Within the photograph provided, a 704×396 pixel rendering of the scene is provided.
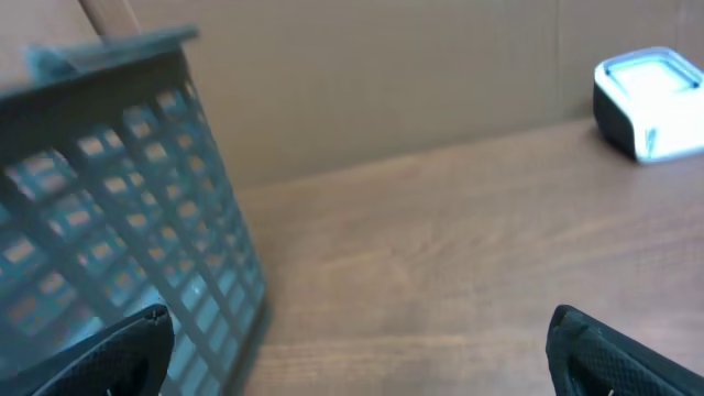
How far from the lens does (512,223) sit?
0.39 meters

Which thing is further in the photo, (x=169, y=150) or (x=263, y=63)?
(x=263, y=63)

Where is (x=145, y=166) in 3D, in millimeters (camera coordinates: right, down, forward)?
(-129, -20, 220)

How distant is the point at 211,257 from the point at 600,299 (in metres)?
0.31

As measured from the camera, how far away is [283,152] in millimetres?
685

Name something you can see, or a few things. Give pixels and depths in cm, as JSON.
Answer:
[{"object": "scanner", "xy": [649, 105], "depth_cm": 39.3}, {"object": "basket", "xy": [121, 220], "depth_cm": 20.0}]

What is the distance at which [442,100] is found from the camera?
58.1 cm

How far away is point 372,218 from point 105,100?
344mm

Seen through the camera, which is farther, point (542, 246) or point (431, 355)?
point (542, 246)

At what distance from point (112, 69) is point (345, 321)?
0.888ft

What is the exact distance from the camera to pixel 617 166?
42.0 centimetres

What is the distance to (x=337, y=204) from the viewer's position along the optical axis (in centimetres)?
55.1

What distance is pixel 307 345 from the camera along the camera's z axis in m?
0.33

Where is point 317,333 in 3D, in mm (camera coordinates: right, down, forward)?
(-35, 129, 341)

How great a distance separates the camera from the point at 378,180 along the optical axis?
57.4 centimetres

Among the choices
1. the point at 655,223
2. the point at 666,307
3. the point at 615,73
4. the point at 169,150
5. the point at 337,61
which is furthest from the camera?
the point at 337,61

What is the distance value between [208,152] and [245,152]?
429 mm

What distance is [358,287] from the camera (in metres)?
0.38
